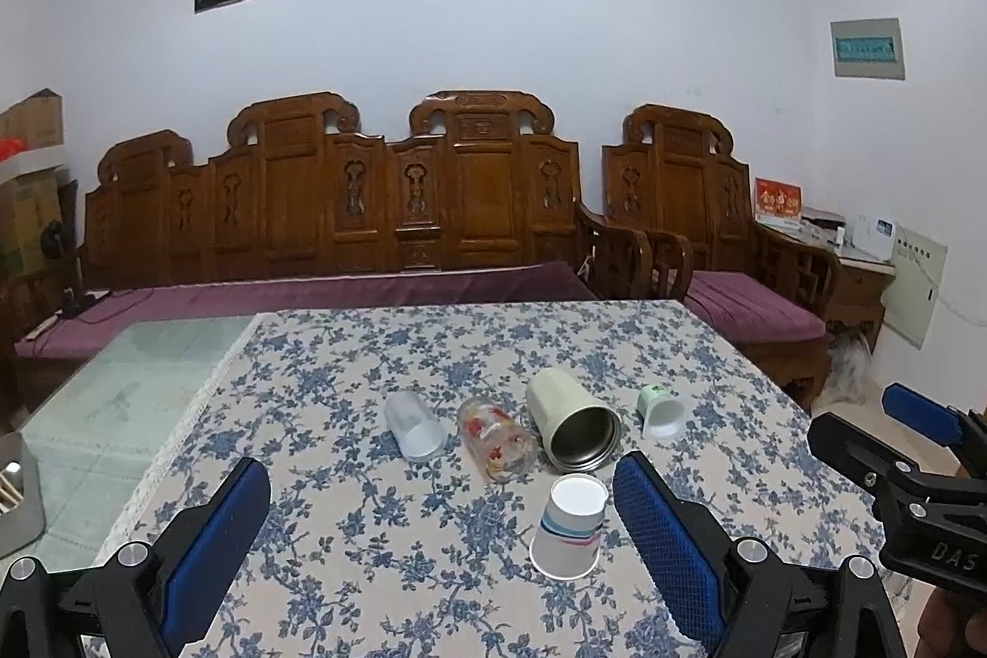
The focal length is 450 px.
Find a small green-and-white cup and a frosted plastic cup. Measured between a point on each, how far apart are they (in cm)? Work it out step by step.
Small green-and-white cup: pixel (660, 410), depth ≈ 53.2 cm
Frosted plastic cup: pixel (413, 425), depth ≈ 53.2 cm
Offset across the image ≈ 32.1 cm
Depth offset = 53.2 - 53.2 = 0.0 cm
Distance = √(offset across the image² + depth offset²) = √(32.1² + 0.0²) = 32.1 cm
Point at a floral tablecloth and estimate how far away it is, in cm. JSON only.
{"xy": [372, 605], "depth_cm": 34.6}
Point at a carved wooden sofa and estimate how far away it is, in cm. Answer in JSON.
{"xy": [335, 220], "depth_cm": 155.6}
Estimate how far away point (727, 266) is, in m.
1.576
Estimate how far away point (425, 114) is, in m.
1.471
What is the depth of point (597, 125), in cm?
150.8
